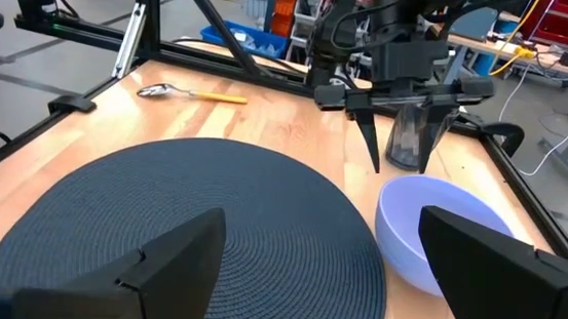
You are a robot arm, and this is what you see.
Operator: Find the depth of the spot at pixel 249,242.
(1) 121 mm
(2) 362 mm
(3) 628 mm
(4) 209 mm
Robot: (2)
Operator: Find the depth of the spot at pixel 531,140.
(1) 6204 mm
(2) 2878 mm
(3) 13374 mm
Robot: (2)
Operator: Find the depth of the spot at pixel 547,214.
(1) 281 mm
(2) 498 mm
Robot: (2)
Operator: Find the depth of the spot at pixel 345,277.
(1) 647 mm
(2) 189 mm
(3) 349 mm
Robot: (3)
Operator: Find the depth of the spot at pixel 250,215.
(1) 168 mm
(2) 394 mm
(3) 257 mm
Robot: (2)
